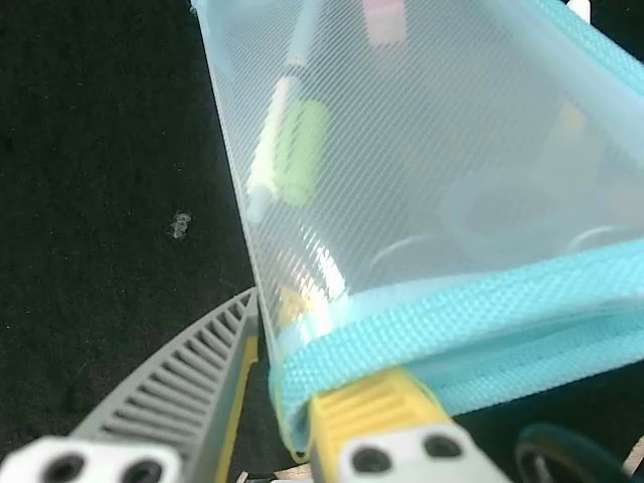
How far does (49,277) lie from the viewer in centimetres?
24.8

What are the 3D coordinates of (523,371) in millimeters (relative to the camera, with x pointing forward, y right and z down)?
(113, 52, 34)

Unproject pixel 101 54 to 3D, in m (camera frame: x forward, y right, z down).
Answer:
(0.237, -0.108, -0.093)

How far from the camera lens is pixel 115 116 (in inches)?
9.42

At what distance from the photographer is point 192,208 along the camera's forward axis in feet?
0.796

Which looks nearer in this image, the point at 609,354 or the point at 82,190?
the point at 609,354

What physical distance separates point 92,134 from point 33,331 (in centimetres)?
11.2

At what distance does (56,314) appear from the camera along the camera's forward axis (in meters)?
0.249

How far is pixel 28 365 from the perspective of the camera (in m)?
0.252

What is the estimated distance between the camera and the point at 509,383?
4.42 inches

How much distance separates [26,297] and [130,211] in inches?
2.93

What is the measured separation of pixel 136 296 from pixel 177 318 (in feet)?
0.082

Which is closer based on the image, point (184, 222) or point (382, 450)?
point (382, 450)

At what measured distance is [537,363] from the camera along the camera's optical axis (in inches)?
4.46

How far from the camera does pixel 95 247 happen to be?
24.5cm

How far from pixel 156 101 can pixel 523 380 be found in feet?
0.691

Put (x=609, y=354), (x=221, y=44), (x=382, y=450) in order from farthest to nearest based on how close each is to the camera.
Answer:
(x=221, y=44)
(x=609, y=354)
(x=382, y=450)

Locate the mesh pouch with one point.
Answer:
(403, 151)
